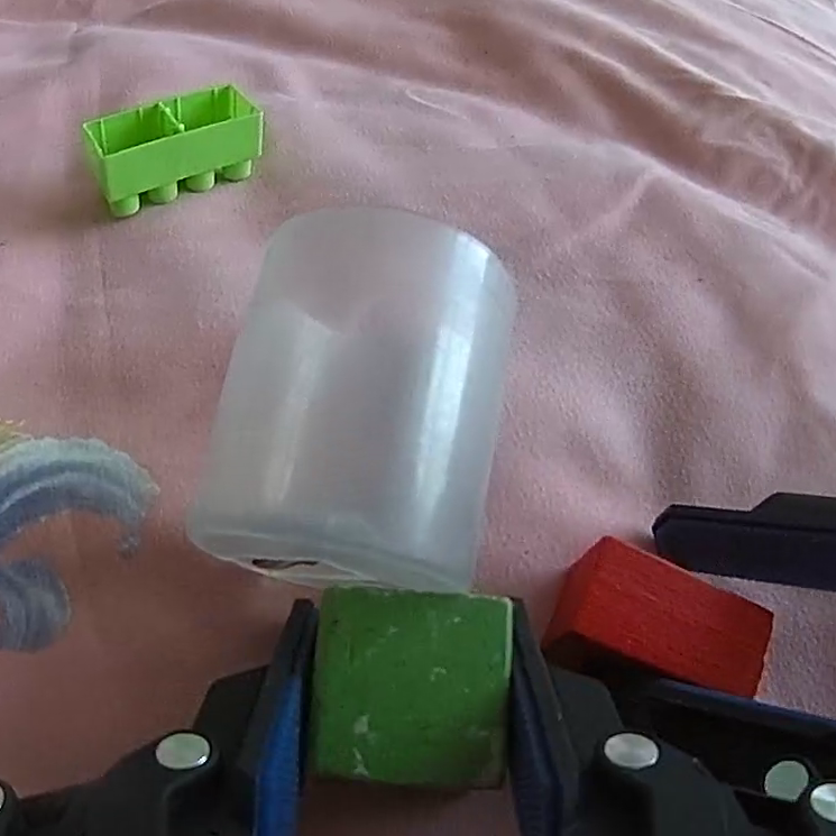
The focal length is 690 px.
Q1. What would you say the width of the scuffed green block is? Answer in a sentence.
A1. I'd put it at 2.8 centimeters.

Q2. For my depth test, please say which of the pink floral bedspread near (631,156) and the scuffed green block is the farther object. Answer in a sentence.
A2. It's the pink floral bedspread.

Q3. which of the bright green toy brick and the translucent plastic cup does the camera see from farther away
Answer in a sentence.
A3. My answer is the bright green toy brick.

